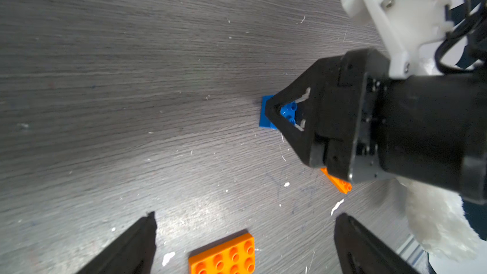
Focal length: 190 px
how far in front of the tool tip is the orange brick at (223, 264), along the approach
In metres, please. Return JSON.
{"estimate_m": 0.036}
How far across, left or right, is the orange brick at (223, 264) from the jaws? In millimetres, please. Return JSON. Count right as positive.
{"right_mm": -16}
